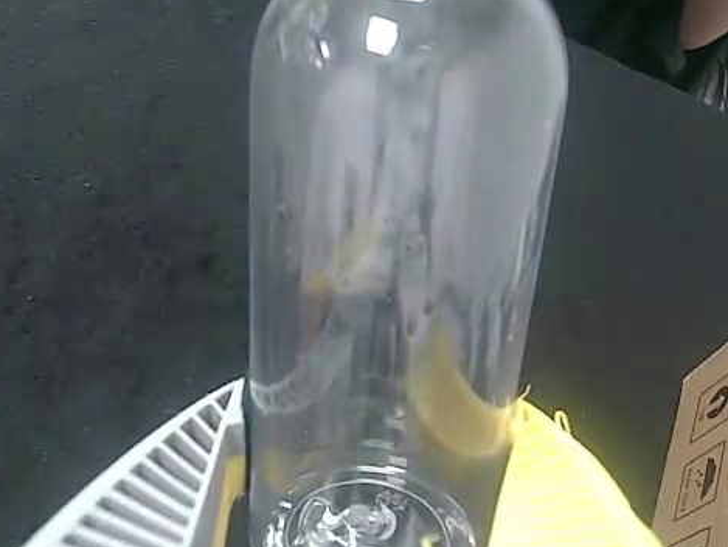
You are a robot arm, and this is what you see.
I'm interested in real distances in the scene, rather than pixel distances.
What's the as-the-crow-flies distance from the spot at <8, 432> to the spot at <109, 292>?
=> 6.1 cm
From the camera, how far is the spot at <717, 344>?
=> 31.5 cm
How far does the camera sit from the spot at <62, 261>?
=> 26.6 cm
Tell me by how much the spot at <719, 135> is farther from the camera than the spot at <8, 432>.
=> 17.9 cm
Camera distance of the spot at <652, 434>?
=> 28.1 cm
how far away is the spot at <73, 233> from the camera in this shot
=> 27.4 cm
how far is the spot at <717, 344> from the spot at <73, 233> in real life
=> 27.5 cm
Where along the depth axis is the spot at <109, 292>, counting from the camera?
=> 26.3 cm
